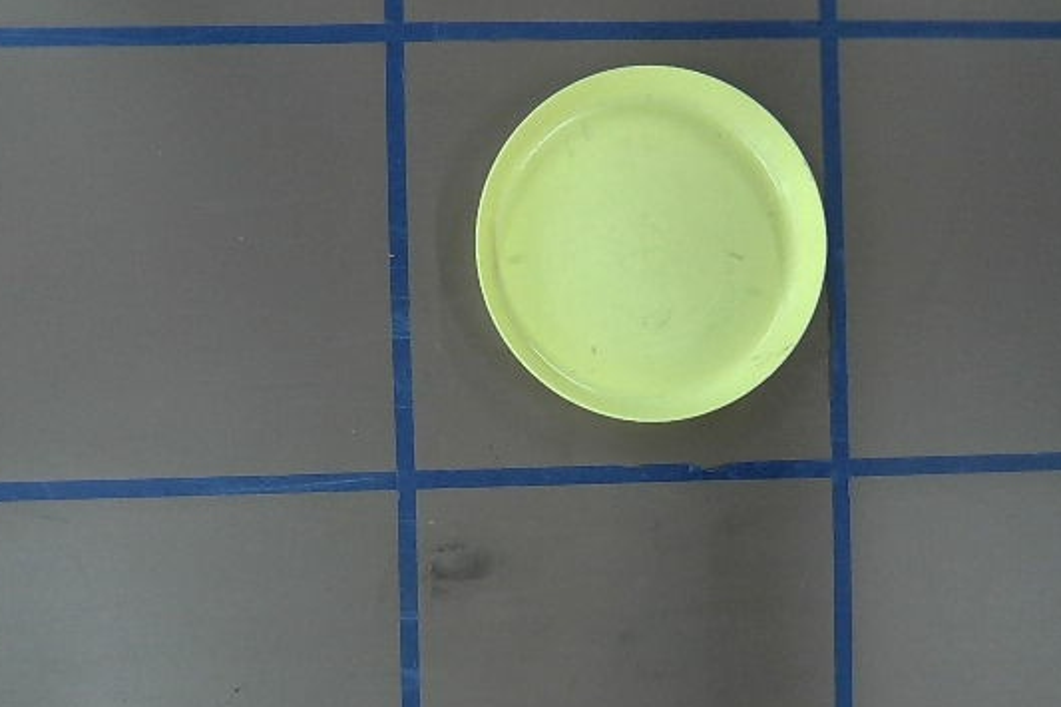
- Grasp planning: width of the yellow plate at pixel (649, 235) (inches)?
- 7.3 inches
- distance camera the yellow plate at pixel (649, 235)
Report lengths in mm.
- 495 millimetres
